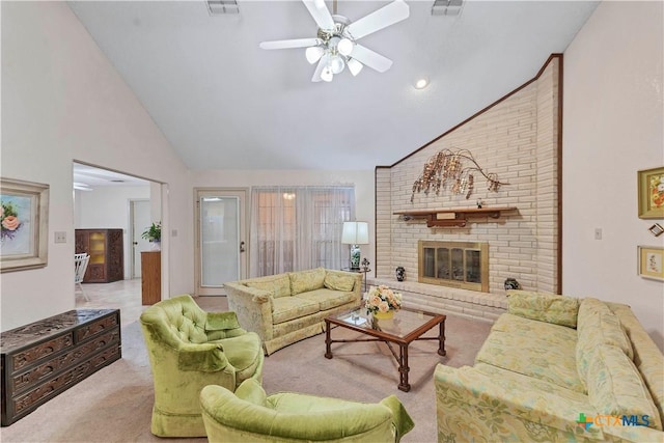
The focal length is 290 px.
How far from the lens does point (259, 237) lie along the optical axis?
5176 millimetres

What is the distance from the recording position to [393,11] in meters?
1.74

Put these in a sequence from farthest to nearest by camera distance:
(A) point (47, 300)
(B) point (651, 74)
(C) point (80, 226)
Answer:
(C) point (80, 226) > (A) point (47, 300) > (B) point (651, 74)

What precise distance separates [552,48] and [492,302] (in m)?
3.01

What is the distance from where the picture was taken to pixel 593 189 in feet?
9.05

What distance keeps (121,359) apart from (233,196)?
3015 mm

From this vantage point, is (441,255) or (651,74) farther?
(441,255)

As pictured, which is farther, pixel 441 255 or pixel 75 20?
pixel 441 255

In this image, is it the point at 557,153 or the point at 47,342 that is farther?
the point at 557,153

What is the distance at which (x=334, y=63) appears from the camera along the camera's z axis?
213 centimetres

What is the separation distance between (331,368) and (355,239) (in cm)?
237

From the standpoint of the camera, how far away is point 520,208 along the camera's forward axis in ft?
12.3

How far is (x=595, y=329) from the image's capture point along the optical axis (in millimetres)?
1708

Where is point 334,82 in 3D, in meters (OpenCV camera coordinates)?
(0.03, -1.68, 3.48)

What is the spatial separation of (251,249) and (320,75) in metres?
3.49

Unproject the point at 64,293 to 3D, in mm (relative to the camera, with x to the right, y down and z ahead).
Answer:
(-2547, 682, 2752)

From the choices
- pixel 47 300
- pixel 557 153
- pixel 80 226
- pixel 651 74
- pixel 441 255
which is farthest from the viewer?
pixel 80 226

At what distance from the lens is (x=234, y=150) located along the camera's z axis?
4.67m

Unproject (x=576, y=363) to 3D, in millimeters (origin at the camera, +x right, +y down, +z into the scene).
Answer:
(1549, 901, 1830)

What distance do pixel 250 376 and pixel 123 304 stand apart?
3947 mm

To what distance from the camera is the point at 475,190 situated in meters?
4.15

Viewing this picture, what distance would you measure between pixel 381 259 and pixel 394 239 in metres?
0.44

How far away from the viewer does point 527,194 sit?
3.71 meters
